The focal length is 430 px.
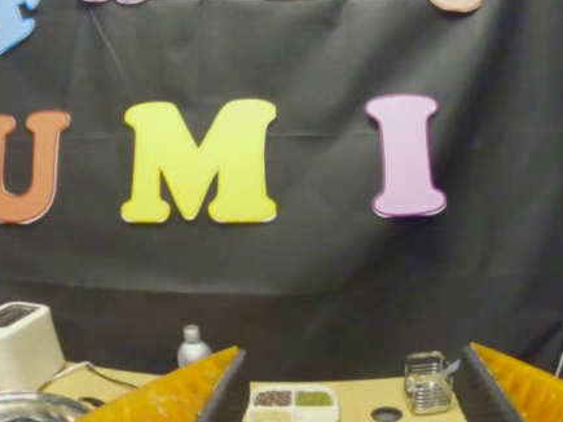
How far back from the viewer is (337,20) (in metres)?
0.908

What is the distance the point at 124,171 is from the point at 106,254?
0.224m

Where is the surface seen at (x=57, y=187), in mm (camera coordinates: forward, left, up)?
(902, 547, 58)

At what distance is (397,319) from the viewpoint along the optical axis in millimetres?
892

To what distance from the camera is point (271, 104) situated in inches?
36.15

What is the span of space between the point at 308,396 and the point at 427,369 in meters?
0.228

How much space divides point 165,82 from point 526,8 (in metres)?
0.962

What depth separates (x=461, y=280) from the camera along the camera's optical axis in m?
0.871

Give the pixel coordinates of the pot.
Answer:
[0,417]

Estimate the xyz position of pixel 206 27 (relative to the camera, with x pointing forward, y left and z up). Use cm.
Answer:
(92.7, 20.1, 50.5)

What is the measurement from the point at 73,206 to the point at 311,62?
2.242 ft

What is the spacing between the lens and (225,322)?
3.037 ft

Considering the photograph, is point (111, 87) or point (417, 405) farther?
point (111, 87)

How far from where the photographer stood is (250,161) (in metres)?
0.923

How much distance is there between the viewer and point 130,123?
92.7 cm

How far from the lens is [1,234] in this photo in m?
0.863

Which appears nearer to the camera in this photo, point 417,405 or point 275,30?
point 417,405
